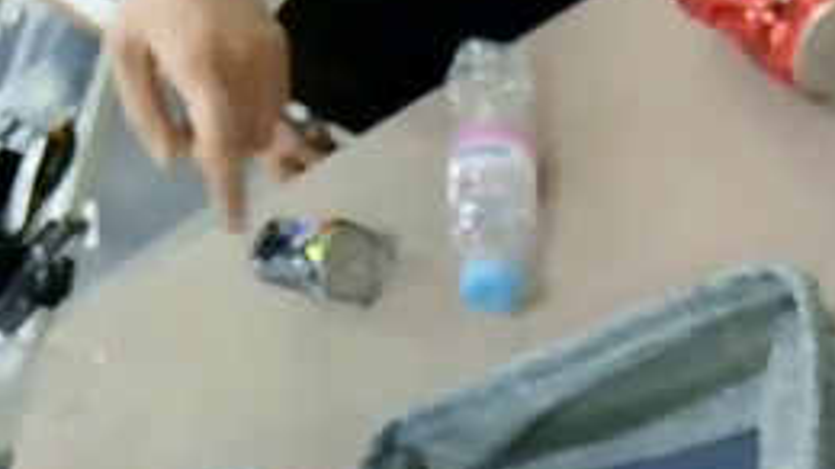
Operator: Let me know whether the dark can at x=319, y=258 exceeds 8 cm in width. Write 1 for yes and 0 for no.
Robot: 0
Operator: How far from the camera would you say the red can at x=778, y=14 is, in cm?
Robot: 47.5 cm
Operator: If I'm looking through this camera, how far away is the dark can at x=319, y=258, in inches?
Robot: 29.7 in
